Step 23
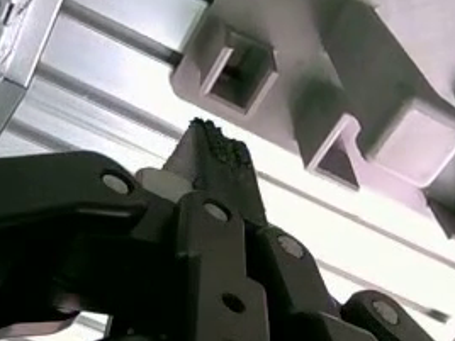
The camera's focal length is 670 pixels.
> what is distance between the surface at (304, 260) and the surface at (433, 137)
12.8 cm
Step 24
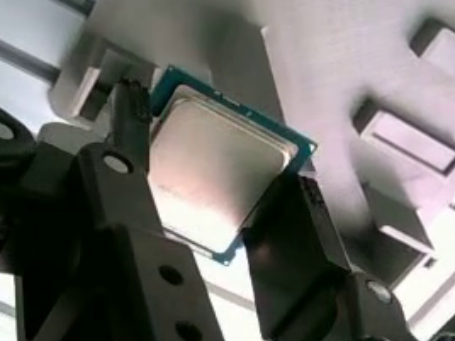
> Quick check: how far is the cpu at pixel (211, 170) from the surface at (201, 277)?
6.1 cm
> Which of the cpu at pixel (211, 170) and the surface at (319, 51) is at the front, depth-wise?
the cpu at pixel (211, 170)
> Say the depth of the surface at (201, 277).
9.0 cm
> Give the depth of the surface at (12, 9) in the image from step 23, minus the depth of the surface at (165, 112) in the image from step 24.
4.7 cm
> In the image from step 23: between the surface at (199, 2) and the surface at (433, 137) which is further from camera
the surface at (199, 2)
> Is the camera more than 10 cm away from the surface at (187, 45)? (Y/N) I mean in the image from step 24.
Y
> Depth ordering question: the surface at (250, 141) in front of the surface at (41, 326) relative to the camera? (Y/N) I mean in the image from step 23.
N
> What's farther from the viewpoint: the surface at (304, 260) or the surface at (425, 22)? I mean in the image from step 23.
the surface at (425, 22)
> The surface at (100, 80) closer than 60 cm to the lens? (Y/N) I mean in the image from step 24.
Y
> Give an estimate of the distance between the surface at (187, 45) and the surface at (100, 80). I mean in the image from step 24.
4.6 cm
